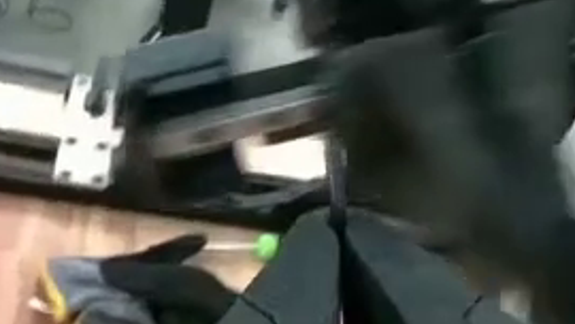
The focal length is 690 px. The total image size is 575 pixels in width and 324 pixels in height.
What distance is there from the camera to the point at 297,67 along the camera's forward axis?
19.7 cm

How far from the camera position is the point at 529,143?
17.7 cm

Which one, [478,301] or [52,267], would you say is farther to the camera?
[52,267]

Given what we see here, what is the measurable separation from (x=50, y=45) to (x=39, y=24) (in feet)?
0.48

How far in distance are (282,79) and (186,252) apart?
434 millimetres

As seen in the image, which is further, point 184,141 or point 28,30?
point 28,30

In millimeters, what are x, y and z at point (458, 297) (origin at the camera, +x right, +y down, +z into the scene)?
(18, 14, 75)

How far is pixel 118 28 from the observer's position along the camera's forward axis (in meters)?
2.63

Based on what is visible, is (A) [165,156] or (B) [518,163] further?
(A) [165,156]

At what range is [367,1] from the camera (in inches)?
7.47

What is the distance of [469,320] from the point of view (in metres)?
0.07

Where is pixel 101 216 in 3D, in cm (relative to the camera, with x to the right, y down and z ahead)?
(-17.5, 5.0, 64.4)

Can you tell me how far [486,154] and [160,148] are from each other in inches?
3.48

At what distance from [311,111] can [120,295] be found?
1.228 ft

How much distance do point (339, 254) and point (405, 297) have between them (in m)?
0.02

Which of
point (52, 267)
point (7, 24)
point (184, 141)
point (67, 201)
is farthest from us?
point (7, 24)

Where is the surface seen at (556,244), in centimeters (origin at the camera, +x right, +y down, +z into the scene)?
(6.3, 1.9, 16.5)

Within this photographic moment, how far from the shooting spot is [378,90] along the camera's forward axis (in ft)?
0.59

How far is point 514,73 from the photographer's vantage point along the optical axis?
0.606 feet

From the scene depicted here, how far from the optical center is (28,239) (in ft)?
1.95

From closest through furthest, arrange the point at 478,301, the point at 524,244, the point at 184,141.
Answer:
the point at 478,301, the point at 524,244, the point at 184,141

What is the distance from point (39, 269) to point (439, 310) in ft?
1.81

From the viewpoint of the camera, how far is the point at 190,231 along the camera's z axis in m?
0.66
